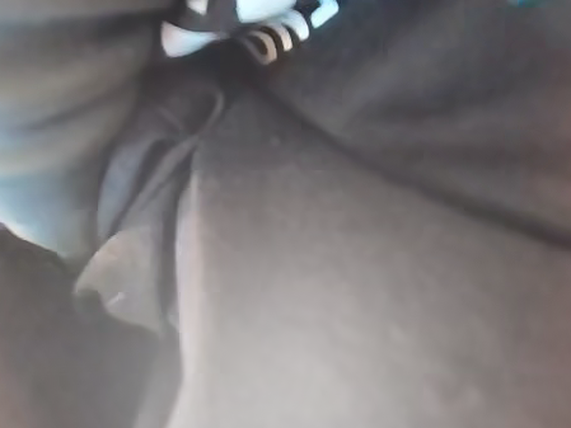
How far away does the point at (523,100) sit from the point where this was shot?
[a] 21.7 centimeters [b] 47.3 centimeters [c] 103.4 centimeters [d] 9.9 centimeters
d
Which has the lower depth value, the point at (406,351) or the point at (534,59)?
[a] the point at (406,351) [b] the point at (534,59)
a
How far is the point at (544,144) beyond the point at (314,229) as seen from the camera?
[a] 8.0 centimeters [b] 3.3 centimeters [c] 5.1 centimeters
b
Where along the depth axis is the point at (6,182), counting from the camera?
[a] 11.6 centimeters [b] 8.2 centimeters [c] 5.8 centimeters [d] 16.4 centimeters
c
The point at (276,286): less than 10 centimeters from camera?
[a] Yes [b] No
a
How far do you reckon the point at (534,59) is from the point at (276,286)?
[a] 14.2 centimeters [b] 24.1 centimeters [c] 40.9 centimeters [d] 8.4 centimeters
d
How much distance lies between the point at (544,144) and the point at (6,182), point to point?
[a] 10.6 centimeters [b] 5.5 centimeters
a
